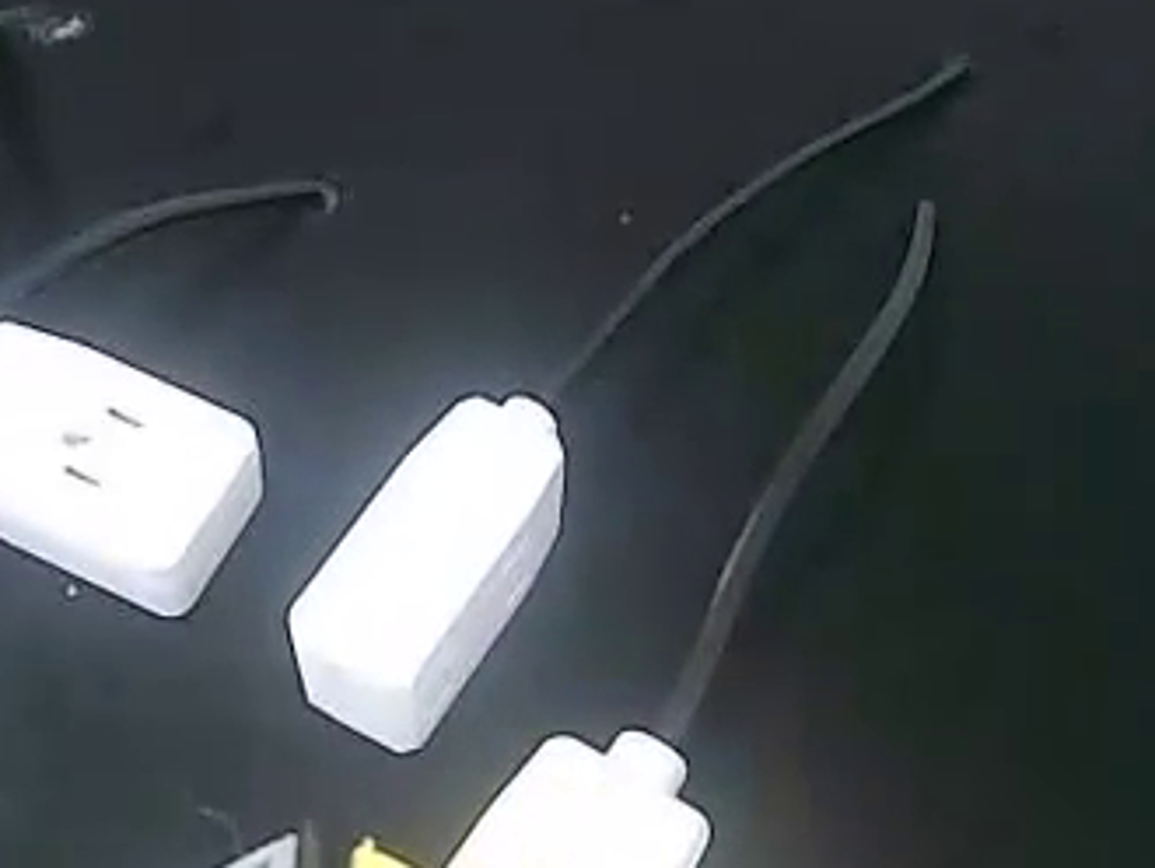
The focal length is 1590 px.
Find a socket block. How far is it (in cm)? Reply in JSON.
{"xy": [89, 460], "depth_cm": 24.3}
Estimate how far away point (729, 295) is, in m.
0.285
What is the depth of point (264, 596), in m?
0.255
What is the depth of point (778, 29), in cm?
31.4
